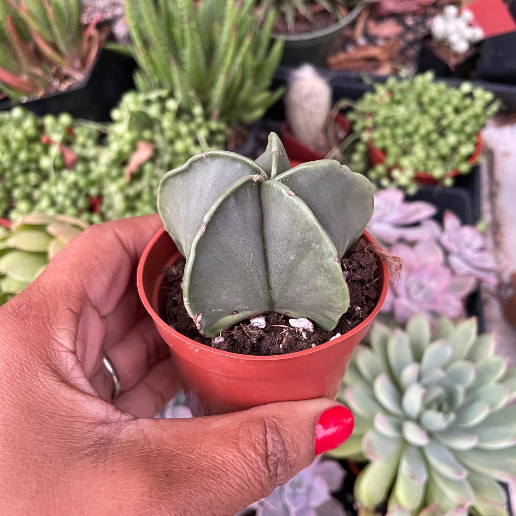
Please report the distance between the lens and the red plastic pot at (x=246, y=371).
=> 164mm
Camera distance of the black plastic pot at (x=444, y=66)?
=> 430mm
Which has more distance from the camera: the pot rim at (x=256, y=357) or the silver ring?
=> the silver ring
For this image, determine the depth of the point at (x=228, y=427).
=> 171mm
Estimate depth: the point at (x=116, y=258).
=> 207mm
